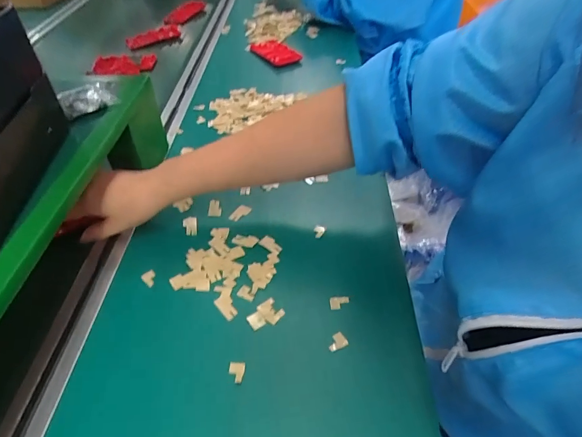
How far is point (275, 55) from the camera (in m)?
0.744
